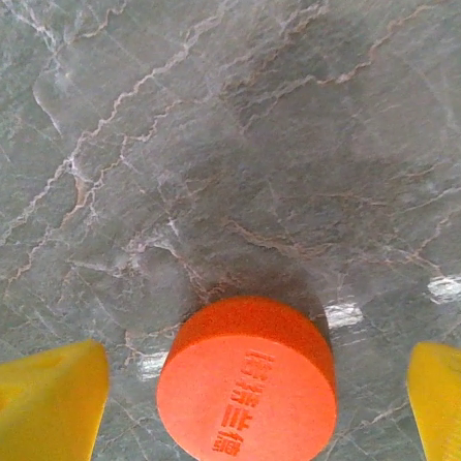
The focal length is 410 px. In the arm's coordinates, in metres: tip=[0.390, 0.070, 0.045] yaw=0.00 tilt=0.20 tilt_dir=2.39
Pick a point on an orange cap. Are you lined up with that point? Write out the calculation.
Orange cap: at (246, 393)
Going straight down, the gripper lands at: (263, 334)
Error right in the picture ≈ -0.005 m
Error up in the picture ≈ -0.018 m
Picture right, in the arm's axes = (cos(yaw), sin(yaw)) = (cos(0.00), sin(0.00)) = (1.000, 0.000)
Picture up, in the arm's axes = (-sin(yaw), cos(yaw)) = (0.000, 1.000)
Move = error right × picture right + error up × picture up = -0.005 × (1.000, 0.000) + (-0.018) × (0.000, 1.000) = (-0.005, -0.018) m
Target = tip + move = (0.390, 0.070) + (-0.005, -0.018) = (0.385, 0.052) m
Distance to move = √((-0.005)² + (-0.018)²) = 0.019 m
Lined up (within 0.02 m)? 0.019 < 0.02, so yes
